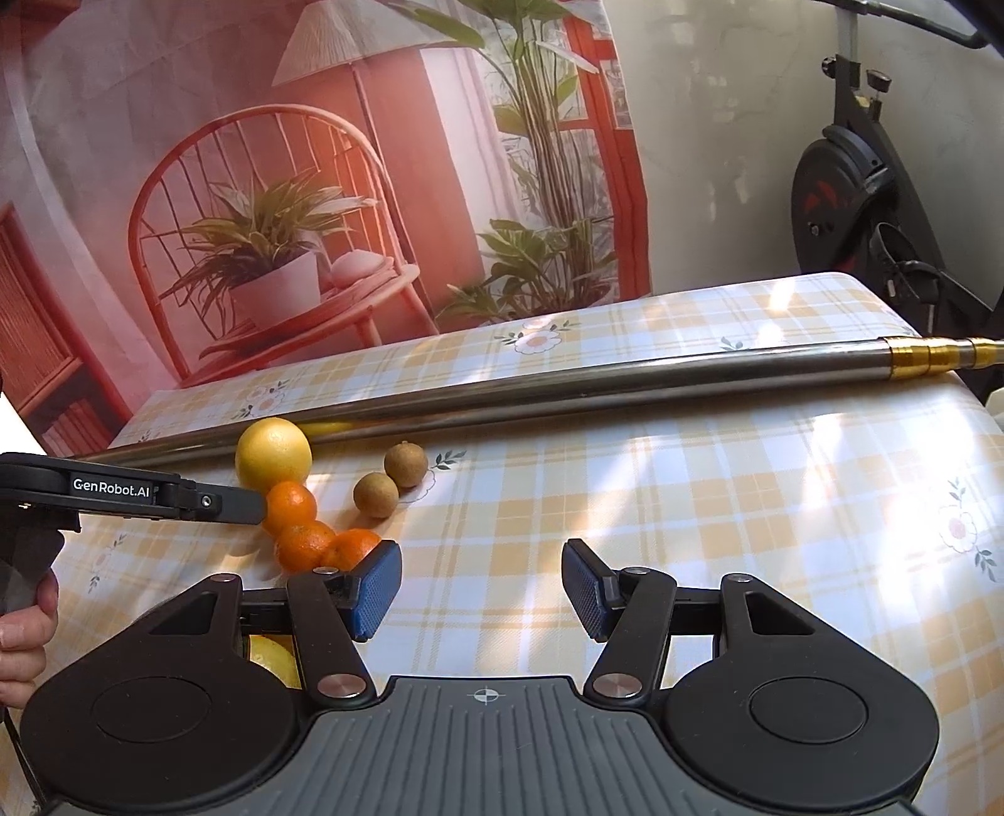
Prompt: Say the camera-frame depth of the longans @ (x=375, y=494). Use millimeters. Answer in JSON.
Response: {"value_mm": 265}

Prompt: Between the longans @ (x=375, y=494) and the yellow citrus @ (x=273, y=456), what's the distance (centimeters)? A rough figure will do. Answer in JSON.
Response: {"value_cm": 8}

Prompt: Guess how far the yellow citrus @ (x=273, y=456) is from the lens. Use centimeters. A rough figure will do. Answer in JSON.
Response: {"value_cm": 28}

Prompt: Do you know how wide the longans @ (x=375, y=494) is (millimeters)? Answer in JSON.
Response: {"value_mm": 28}

